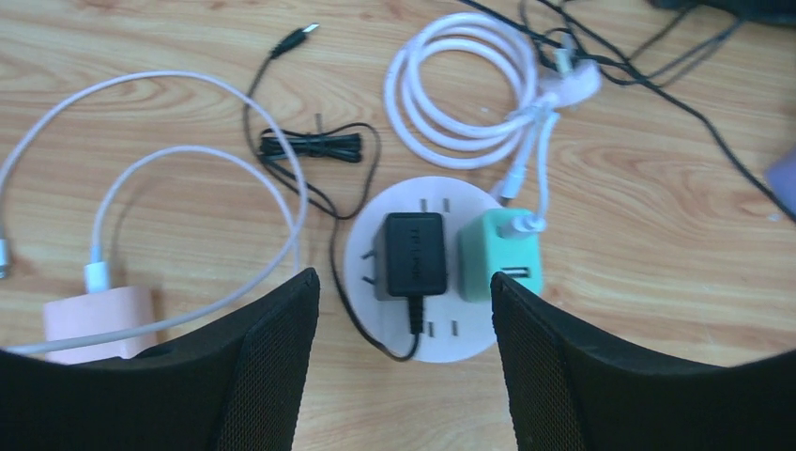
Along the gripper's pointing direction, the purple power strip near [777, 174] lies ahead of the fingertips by 14 cm.
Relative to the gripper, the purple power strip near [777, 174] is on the right.
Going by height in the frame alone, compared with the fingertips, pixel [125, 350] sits lower.
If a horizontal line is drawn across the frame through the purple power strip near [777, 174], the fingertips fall below it.
